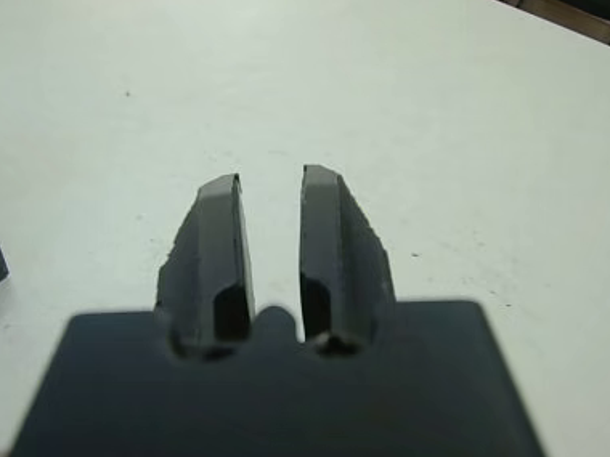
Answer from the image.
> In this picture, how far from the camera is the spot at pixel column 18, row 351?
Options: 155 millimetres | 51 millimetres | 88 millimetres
155 millimetres
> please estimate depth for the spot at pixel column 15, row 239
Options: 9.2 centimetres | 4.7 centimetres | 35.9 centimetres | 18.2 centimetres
18.2 centimetres
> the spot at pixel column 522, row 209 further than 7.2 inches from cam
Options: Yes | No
Yes
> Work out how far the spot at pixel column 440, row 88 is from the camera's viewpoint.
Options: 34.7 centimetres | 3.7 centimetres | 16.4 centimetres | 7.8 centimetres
34.7 centimetres
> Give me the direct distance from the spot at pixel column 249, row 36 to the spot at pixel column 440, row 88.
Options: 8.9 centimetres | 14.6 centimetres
14.6 centimetres
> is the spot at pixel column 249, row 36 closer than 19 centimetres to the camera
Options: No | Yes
No
